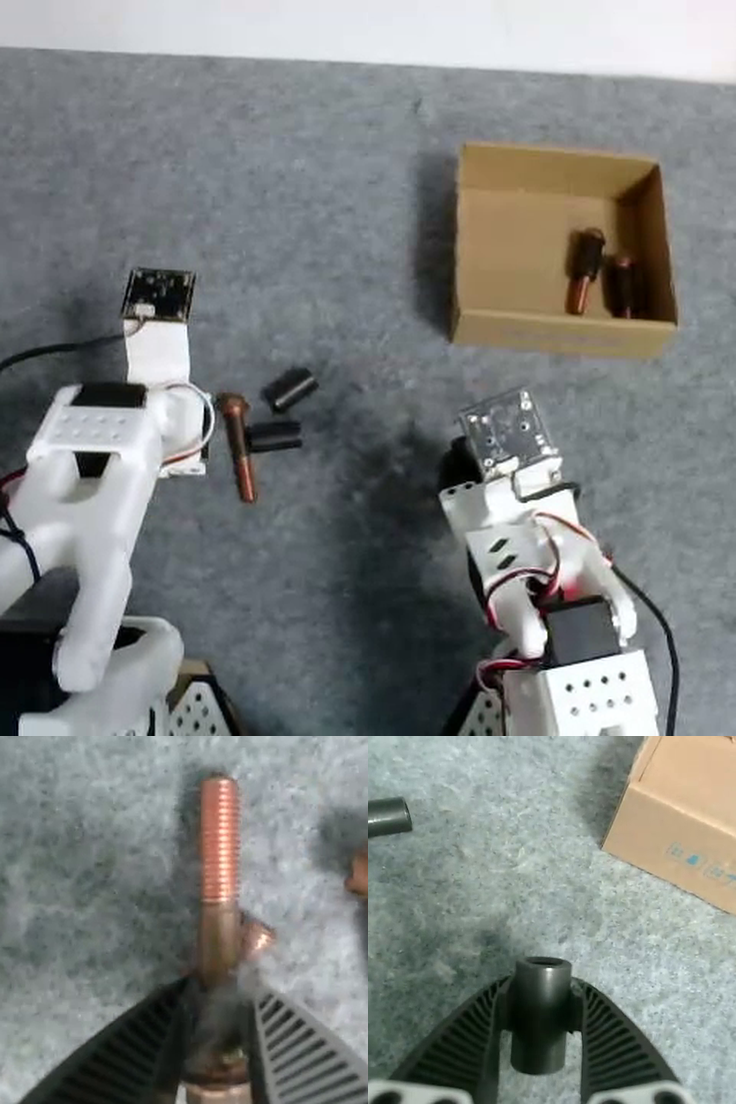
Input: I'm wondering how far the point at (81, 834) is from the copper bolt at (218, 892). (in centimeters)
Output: 3.7
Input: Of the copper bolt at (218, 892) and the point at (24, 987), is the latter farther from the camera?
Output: yes
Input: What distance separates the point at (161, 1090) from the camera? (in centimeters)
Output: 10.0
